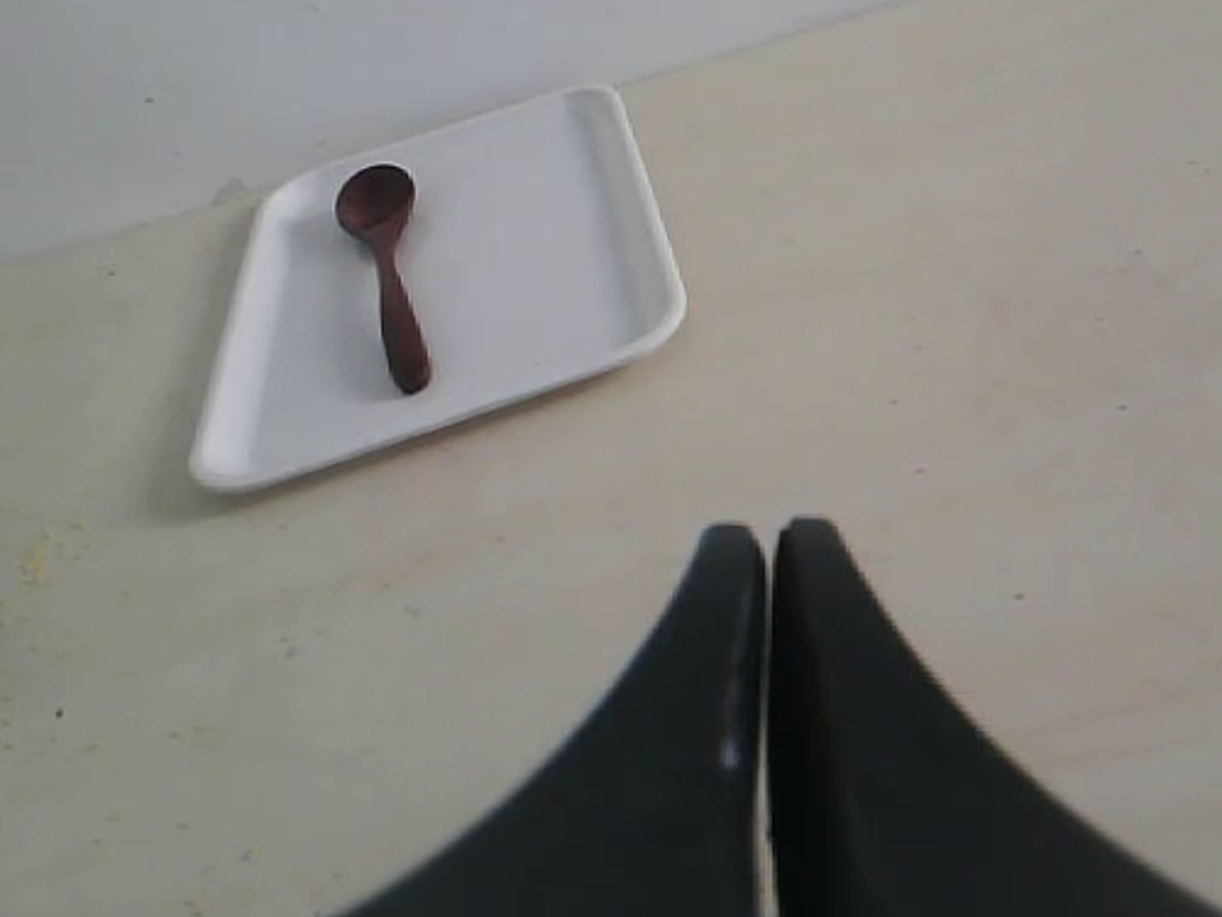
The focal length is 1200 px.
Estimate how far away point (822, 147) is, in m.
0.57
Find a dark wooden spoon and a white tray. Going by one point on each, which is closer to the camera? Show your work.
Dark wooden spoon: pixel (375, 201), depth: about 59.6 cm
White tray: pixel (538, 265), depth: about 53.6 cm
Depths: 53.6 < 59.6
Closer to the camera: white tray
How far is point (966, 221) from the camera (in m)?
0.49
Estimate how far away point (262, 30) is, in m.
0.62
